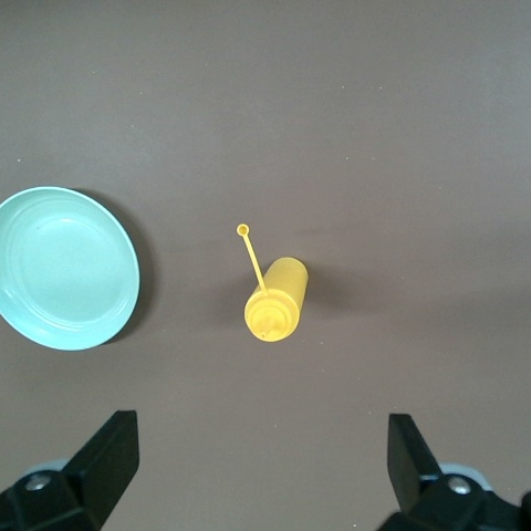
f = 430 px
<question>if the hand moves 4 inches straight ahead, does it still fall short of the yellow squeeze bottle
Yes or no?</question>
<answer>yes</answer>
